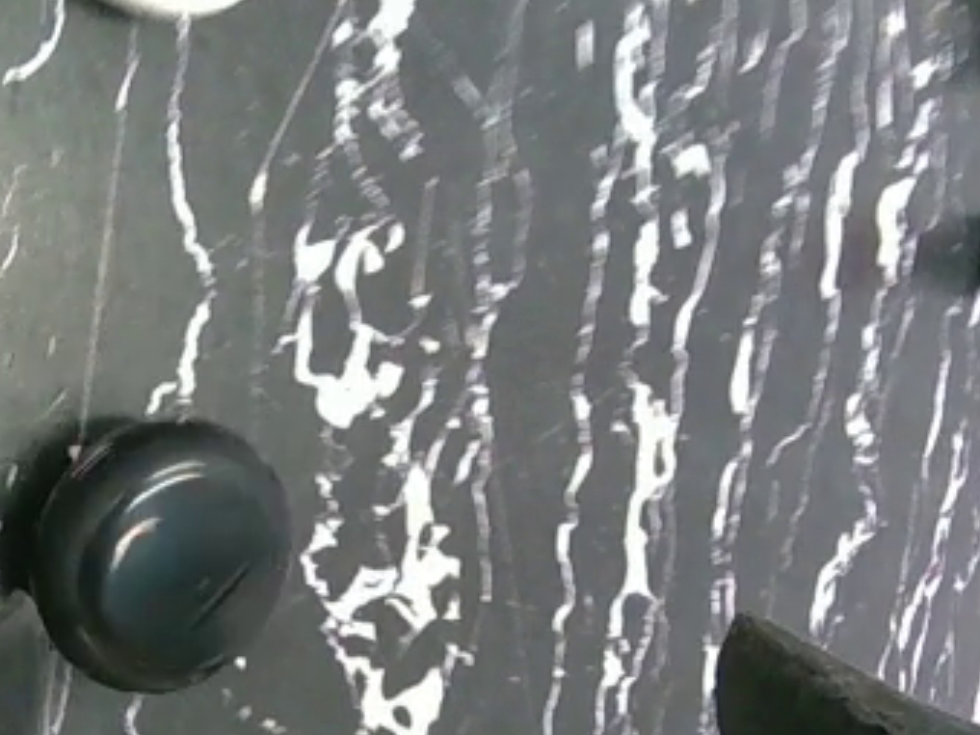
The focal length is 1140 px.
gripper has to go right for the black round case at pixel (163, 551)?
No
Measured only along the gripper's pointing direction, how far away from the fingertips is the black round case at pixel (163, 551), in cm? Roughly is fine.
Approximately 3 cm.
